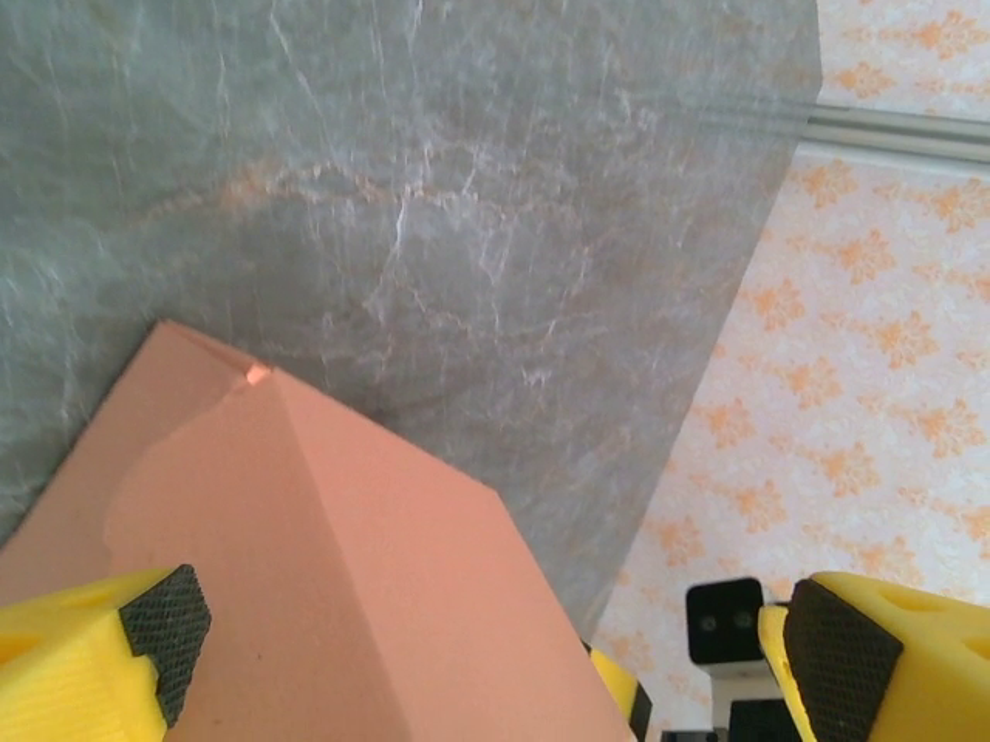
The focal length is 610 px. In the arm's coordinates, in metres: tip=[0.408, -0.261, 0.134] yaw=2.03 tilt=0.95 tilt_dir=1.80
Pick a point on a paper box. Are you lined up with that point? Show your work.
Paper box: at (387, 609)
Going straight down, the gripper lands at: (195, 403)
Offset right in the picture ≈ -0.002 m
Offset up in the picture ≈ -0.025 m
Picture right, in the arm's axes = (cos(yaw), sin(yaw)) = (cos(2.03), sin(2.03)) = (-0.443, 0.896)
Picture up, in the arm's axes = (-sin(yaw), cos(yaw)) = (-0.896, -0.443)
Move = offset right · picture right + offset up · picture up = -0.002 · (-0.443, 0.896) + (-0.025) · (-0.896, -0.443) = (0.023, 0.009) m
New position = tip + move = (0.408, -0.261) + (0.023, 0.009) = (0.431, -0.252) m
Distance to move = √(0.023² + 0.009²) = 0.025 m
Lined up (within 0.02 m)? 0.025 ≥ 0.02, so no
